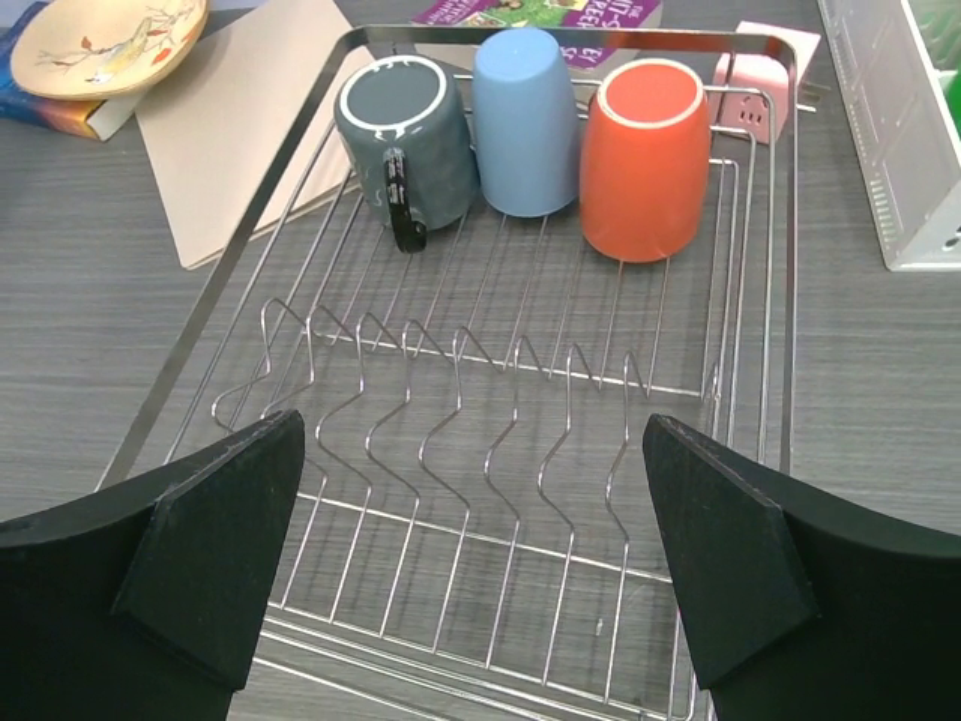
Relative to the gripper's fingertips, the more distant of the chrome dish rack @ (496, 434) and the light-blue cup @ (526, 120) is the light-blue cup.
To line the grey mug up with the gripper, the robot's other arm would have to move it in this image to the right.
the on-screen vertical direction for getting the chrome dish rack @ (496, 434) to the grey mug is up
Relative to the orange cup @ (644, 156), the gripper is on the left.
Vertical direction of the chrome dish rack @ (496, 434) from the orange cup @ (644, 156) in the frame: down
